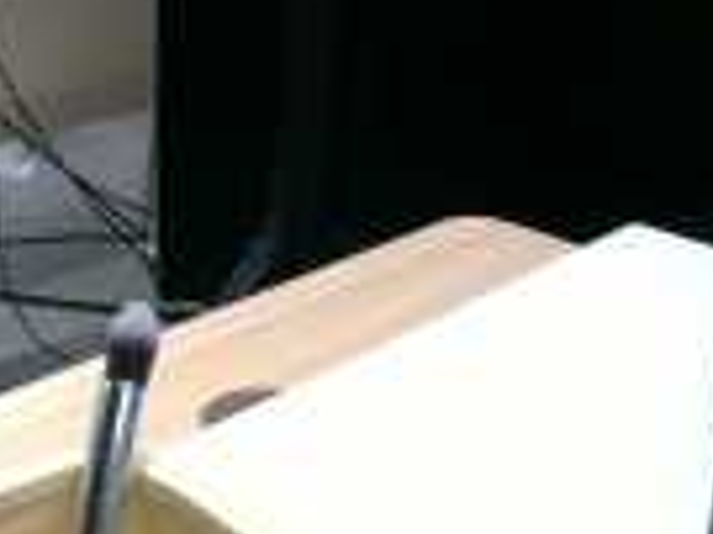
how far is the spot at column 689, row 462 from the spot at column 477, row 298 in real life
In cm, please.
Roughly 16.5 centimeters.
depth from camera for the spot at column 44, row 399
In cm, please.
Close to 46.4 centimeters.
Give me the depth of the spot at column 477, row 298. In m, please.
Approximately 0.560 meters.
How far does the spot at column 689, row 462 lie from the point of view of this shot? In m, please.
Around 0.413 meters.
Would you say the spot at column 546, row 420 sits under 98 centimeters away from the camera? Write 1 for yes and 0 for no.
1
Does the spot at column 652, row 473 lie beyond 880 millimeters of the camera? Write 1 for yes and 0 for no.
0
